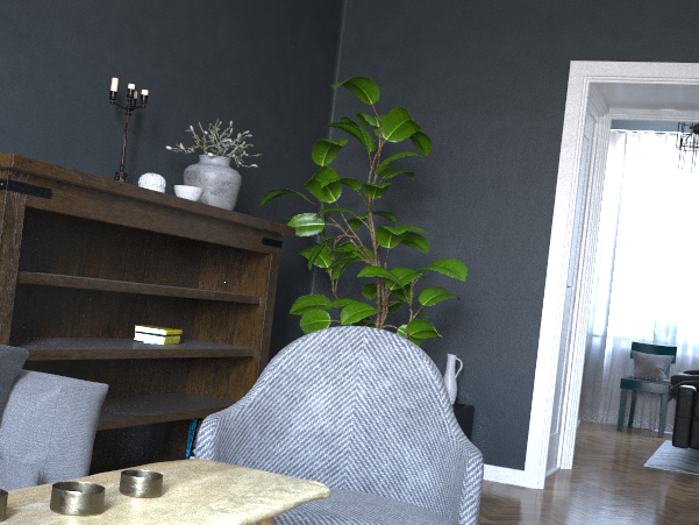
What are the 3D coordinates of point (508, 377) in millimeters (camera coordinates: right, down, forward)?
(859, 622, 5568)

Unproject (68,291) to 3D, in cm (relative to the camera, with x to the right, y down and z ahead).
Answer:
(-105, 11, 381)

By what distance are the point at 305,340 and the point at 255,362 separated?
1.97 metres

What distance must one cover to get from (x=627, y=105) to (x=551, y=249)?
1.30 metres

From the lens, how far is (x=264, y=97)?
525cm

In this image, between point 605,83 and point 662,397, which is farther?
point 662,397

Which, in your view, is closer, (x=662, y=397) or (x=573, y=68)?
(x=573, y=68)

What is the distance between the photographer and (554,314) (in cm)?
547

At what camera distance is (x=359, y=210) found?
5.95 metres

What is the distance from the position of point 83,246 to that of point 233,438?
5.60 feet

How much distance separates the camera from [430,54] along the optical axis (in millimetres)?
5870

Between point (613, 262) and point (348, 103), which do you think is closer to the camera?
point (348, 103)

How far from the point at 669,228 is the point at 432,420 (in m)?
7.77

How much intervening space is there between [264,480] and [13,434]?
0.94 metres

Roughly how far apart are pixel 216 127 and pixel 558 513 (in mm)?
2356

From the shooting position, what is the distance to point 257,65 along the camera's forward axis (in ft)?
16.9

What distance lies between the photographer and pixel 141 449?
438 centimetres

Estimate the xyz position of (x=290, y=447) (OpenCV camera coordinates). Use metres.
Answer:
(-0.15, 0.46, 2.53)

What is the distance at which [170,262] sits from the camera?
4.46 meters

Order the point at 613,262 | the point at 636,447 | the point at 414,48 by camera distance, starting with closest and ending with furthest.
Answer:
1. the point at 414,48
2. the point at 636,447
3. the point at 613,262

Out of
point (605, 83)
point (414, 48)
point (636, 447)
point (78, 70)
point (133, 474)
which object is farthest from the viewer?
point (636, 447)

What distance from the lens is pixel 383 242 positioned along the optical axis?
473 centimetres

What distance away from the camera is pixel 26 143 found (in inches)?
141
